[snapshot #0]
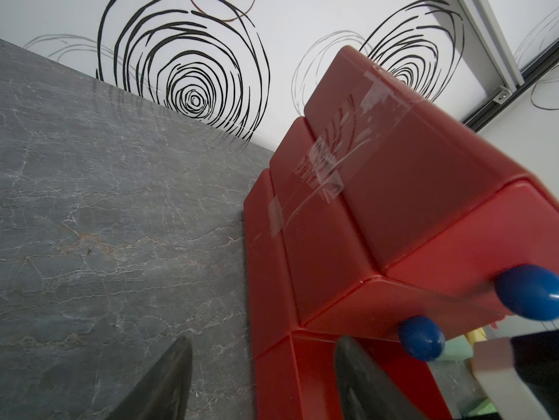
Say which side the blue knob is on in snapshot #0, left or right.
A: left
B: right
B
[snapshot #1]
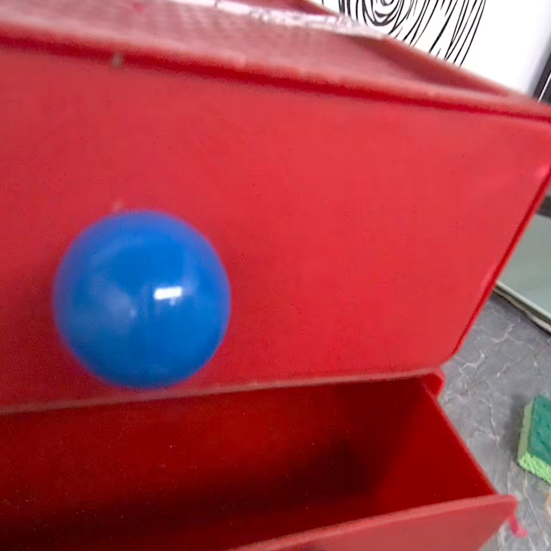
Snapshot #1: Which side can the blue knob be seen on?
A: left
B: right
A
